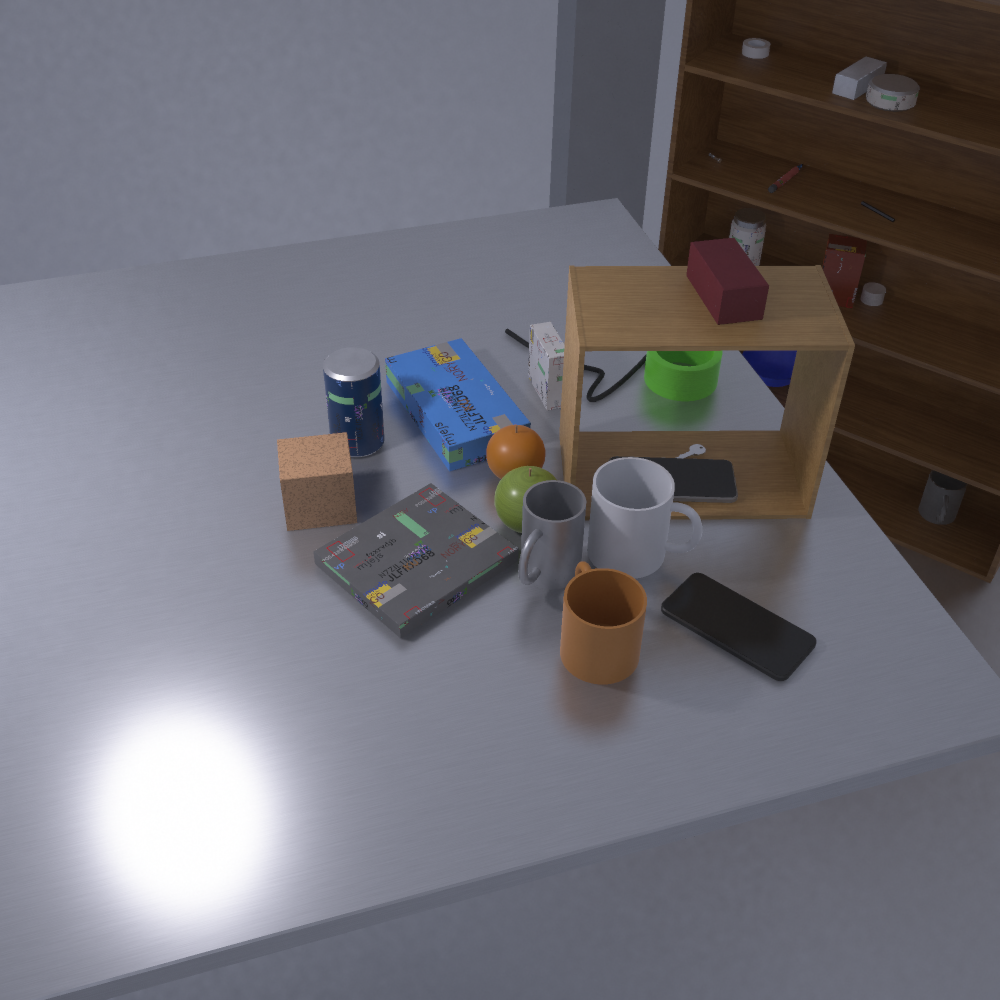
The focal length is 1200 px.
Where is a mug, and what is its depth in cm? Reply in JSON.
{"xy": [602, 607], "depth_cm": 123.7}
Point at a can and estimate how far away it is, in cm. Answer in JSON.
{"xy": [355, 399], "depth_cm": 139.3}
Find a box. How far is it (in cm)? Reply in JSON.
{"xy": [452, 400], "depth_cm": 147.9}
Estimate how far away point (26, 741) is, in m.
1.14
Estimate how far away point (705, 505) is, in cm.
139.1
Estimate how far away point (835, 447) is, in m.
2.72
